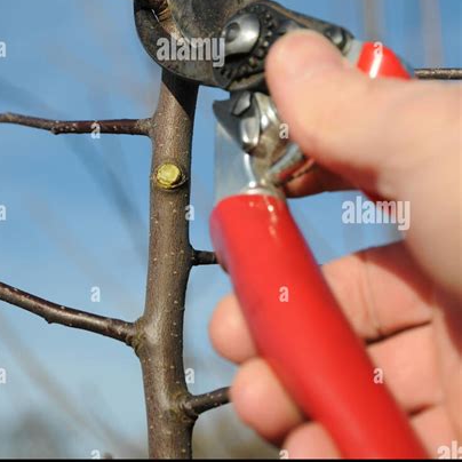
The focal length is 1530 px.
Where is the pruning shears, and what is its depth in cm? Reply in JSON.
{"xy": [262, 210], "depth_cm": 45.5}
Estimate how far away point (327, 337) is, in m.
0.437
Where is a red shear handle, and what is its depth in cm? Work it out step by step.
Pixel: (307, 329)
Endpoints: (226, 199), (387, 457)
Size in pixels = √((387 - 226)² + (457 - 199)²) = 304 px
Actual size ≈ 8.7 cm
Distance = focal length · actual size / size in pixels = 1530 · 8.7 / 304 = 43.8 cm
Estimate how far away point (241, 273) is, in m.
0.449
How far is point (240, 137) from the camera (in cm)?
46.9
